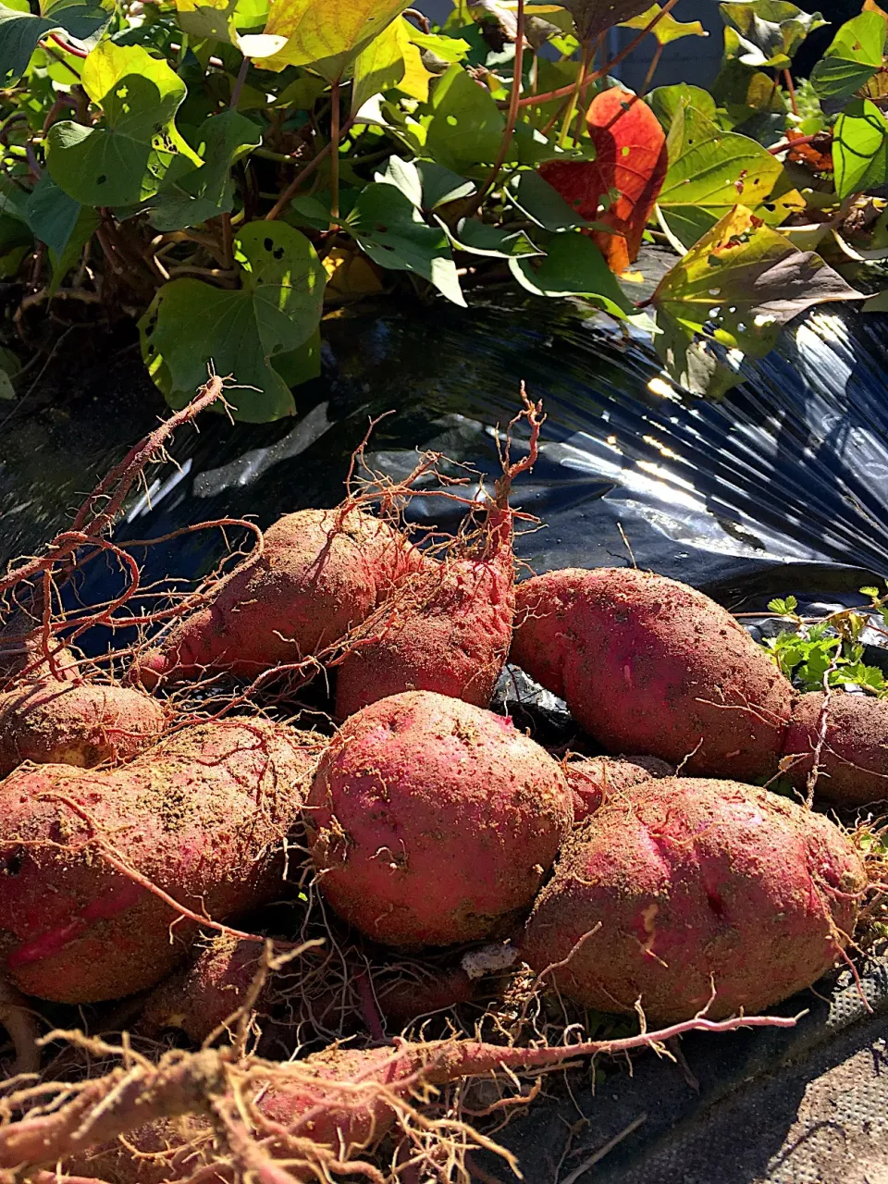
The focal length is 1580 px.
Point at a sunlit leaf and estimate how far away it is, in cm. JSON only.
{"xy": [740, 289], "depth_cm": 89.0}
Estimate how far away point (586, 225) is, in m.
0.915
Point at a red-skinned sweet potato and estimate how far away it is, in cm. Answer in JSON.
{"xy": [694, 901], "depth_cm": 60.2}
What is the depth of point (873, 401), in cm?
92.6
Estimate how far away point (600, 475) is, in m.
0.841
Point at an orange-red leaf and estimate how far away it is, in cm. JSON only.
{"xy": [616, 172], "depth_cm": 92.9}
